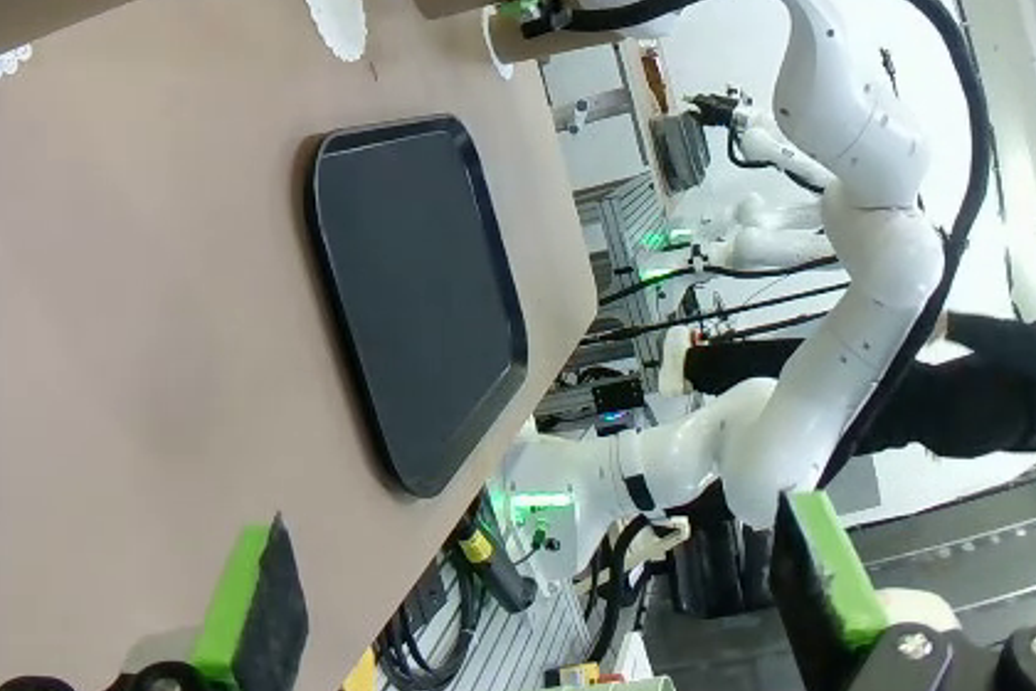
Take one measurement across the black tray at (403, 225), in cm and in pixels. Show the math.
Physical size ≈ 26.2 cm
Edge pixels: (375, 126), (468, 451)
Apparent size = √((468 − 375)² + (451 − 126)²) = 338 px
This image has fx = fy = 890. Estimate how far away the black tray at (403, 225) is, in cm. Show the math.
Depth = focal length × physical size / apparent size = 890 × 26.2 / 338 = 69.0 cm
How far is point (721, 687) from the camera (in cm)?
318.2
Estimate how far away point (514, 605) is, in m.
0.967
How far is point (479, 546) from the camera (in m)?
0.939
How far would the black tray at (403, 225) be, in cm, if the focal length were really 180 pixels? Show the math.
Depth = focal length × physical size / apparent size = 180 × 26.2 / 338 = 14.0 cm
